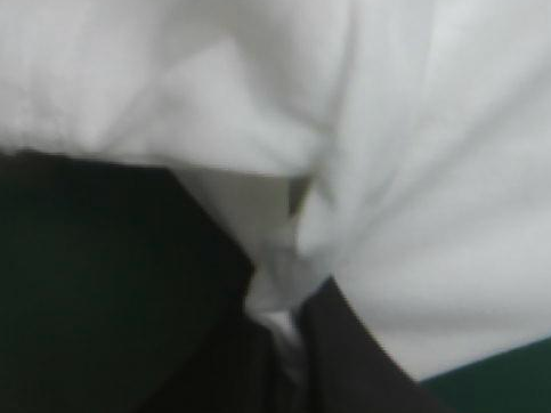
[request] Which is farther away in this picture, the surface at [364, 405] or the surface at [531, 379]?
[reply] surface at [531, 379]
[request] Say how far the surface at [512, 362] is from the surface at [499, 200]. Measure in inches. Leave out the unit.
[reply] 1.5
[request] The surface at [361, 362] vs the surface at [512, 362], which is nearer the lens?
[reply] surface at [361, 362]
